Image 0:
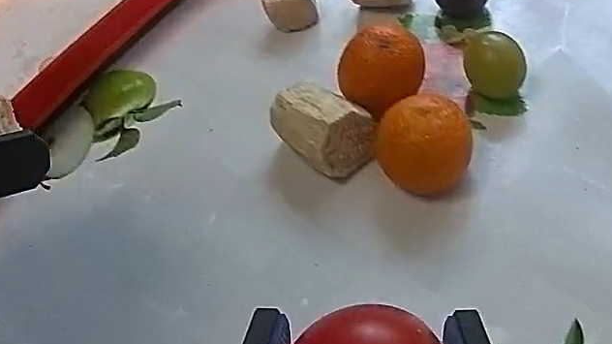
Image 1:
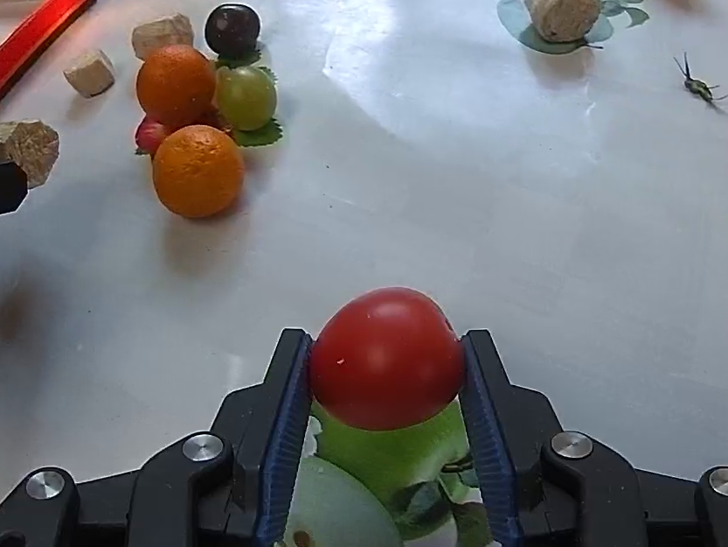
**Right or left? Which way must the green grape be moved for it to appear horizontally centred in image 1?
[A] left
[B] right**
[B] right

